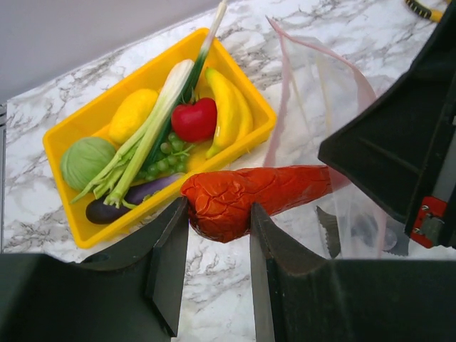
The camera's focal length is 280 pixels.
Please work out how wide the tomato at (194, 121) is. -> 0.072 meters
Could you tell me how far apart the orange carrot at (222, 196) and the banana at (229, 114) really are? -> 0.315 meters
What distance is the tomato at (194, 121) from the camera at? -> 0.439 meters
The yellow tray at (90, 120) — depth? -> 0.532 meters
